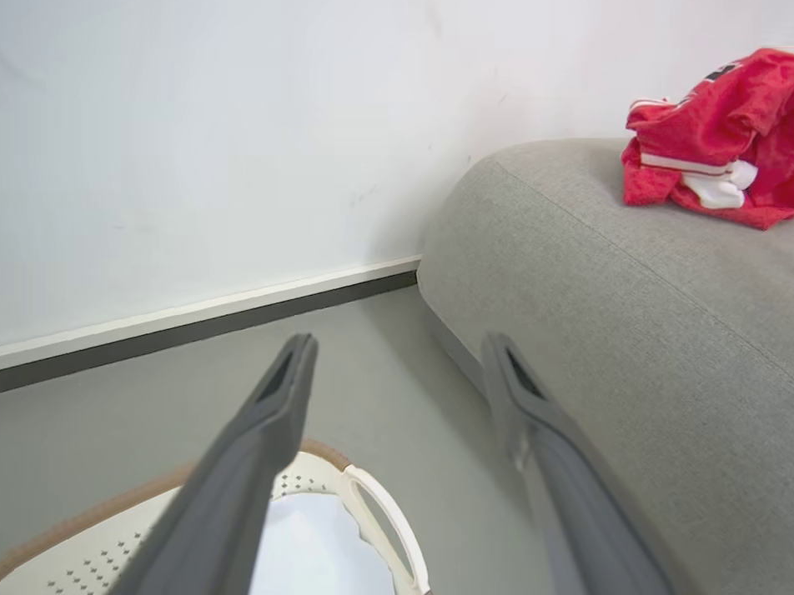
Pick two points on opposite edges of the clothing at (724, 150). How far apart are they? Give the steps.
True span ≈ 14.3 cm
Opposite edges: (710, 74), (738, 222)
Span in the image = √((738 - 710)² + (222 - 74)²) = 151 px
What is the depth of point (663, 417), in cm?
35.5
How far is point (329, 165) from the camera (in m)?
0.534
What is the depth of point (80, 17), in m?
0.313
